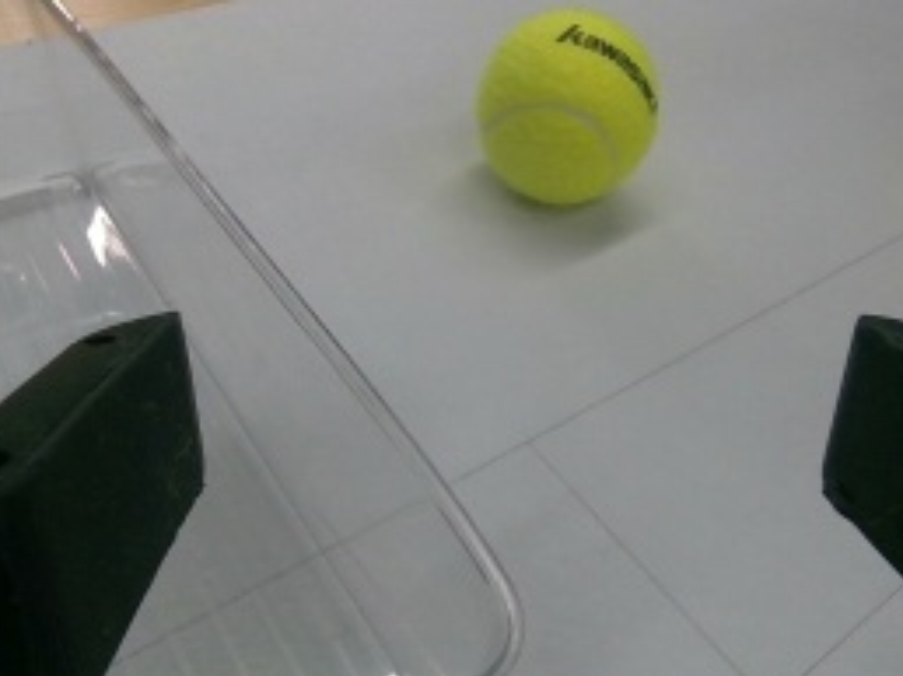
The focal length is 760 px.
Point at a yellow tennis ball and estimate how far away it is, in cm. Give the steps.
Position in the image: (565, 99)
Edges: (477, 108), (656, 108)
Size in the image = 656 - 477 = 179 px
Physical size ≈ 6.1 cm
Depth = focal length × physical size / size in the image = 760 × 6.1 / 179 = 25.9 cm
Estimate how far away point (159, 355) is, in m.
0.090
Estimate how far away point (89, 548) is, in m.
0.075
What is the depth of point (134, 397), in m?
0.084
